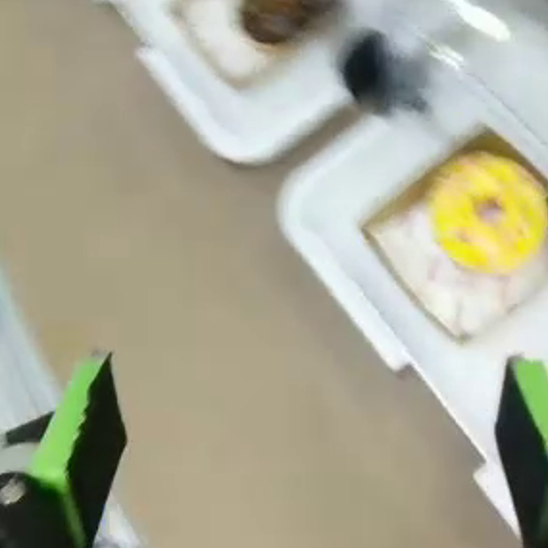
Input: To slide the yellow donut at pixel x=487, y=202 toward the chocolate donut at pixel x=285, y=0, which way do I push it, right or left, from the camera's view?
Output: Left.
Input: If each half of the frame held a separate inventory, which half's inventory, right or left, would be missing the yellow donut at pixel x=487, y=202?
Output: Left.
